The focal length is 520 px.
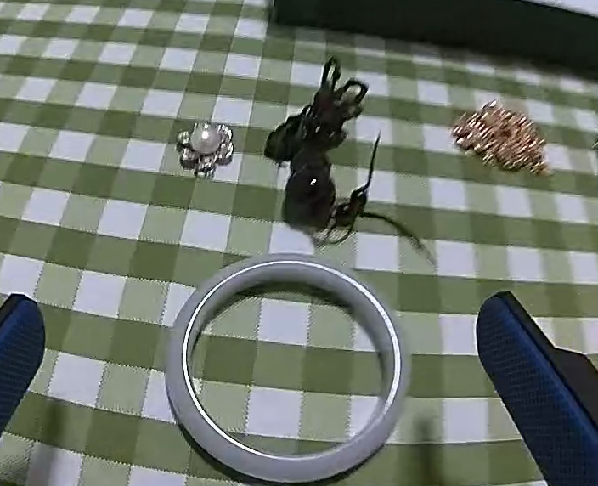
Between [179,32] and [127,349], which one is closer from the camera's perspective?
[127,349]

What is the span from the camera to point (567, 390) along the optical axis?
8.3 cm

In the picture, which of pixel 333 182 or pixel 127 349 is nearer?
pixel 127 349

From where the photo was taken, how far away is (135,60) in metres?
0.212

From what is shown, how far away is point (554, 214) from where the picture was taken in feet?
0.644

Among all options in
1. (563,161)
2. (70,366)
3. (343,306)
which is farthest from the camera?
(563,161)

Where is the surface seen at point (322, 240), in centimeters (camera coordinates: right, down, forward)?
(0.8, -0.1, 17.7)

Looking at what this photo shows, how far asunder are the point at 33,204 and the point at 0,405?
0.318 ft

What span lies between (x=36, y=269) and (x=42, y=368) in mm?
34

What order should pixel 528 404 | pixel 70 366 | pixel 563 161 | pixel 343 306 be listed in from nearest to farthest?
pixel 528 404
pixel 70 366
pixel 343 306
pixel 563 161

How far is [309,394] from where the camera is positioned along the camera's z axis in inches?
5.82

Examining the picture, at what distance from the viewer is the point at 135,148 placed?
186 mm

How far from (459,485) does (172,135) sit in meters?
0.157

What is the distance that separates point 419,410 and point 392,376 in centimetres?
1.4

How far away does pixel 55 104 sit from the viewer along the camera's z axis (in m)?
0.192

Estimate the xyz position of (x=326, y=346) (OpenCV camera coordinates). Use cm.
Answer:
(0.8, 3.1, 15.7)

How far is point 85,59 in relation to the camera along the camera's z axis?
209 mm

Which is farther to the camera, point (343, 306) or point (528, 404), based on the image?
point (343, 306)

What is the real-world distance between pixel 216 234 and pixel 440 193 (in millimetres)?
85

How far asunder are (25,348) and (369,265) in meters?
0.110

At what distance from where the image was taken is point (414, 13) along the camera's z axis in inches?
9.02

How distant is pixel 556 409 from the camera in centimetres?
8.3

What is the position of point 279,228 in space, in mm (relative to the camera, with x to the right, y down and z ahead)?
(-7, -5, 177)
